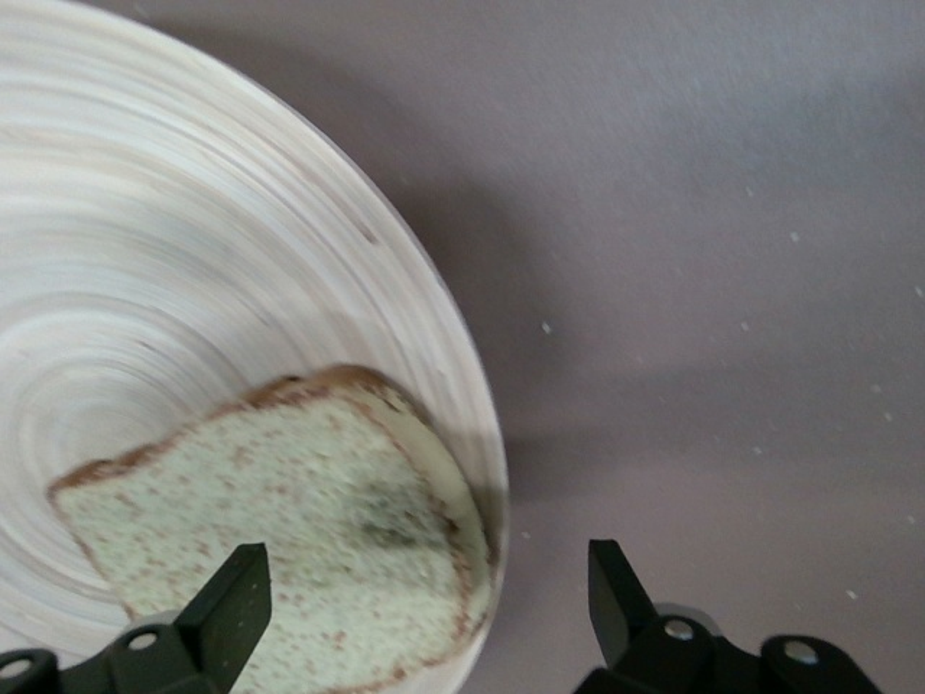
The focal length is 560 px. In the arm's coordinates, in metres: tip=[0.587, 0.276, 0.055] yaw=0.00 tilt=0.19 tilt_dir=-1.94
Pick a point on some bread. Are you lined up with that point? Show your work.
Bread: pixel (323, 469)
Going straight down, the gripper lands at: (437, 509)
Gap right in the picture ≈ -0.039 m
Gap up in the picture ≈ 0.012 m
Picture right, in the arm's axes = (cos(yaw), sin(yaw)) = (cos(0.00), sin(0.00)) = (1.000, 0.000)
Picture up, in the arm's axes = (-sin(yaw), cos(yaw)) = (0.000, 1.000)
Move = gap right × picture right + gap up × picture up = -0.039 × (1.000, 0.000) + 0.012 × (0.000, 1.000) = (-0.039, 0.012) m
New position = tip + move = (0.587, 0.276) + (-0.039, 0.012) = (0.548, 0.288) m
Length of the move = √((-0.039)² + 0.012²) = 0.041 m
Lined up (within 0.02 m)? 0.041 ≥ 0.02, so no
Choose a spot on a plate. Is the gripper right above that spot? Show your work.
Plate: pixel (197, 252)
Going straight down, the gripper lands at: (437, 509)
Gap right in the picture ≈ -0.086 m
Gap up in the picture ≈ 0.081 m
Picture right, in the arm's axes = (cos(yaw), sin(yaw)) = (cos(0.00), sin(0.00)) = (1.000, 0.000)
Picture up, in the arm's axes = (-sin(yaw), cos(yaw)) = (0.000, 1.000)
Move = gap right × picture right + gap up × picture up = -0.086 × (1.000, 0.000) + 0.081 × (0.000, 1.000) = (-0.086, 0.081) m
New position = tip + move = (0.587, 0.276) + (-0.086, 0.081) = (0.501, 0.357) m
Length of the move = √((-0.086)² + 0.081²) = 0.118 m
Lined up (within 0.02 m)? 0.118 ≥ 0.02, so no
